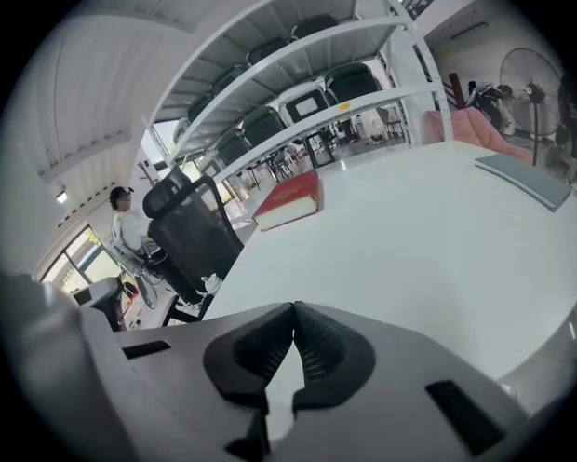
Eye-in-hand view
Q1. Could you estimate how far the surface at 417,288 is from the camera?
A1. Its depth is about 11.0 centimetres.

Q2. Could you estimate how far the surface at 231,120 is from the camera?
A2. Its depth is about 113.1 centimetres.

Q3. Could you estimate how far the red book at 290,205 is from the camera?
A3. Its depth is about 33.5 centimetres.

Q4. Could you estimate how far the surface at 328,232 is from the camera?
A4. Its depth is about 25.8 centimetres.

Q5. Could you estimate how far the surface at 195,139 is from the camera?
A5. Its depth is about 104.9 centimetres.

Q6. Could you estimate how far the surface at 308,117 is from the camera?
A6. Its depth is about 65.3 centimetres.

